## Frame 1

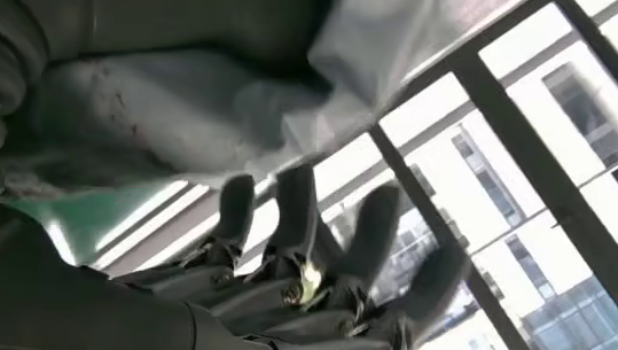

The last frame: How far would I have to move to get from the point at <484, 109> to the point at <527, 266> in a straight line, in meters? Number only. 0.99
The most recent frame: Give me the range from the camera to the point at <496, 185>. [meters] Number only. 2.96
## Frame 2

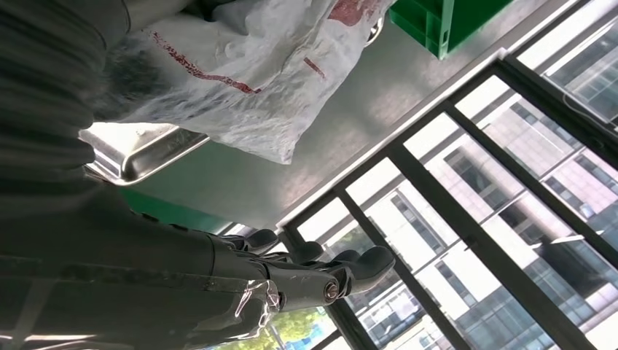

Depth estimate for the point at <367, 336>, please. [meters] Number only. 2.76
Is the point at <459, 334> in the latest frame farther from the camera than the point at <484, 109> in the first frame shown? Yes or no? No
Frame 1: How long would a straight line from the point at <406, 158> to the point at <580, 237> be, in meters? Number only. 1.14
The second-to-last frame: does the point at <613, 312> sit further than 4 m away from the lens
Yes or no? No
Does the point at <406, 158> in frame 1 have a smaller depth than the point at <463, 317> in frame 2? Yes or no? No
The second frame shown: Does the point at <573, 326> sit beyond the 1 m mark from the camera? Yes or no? Yes
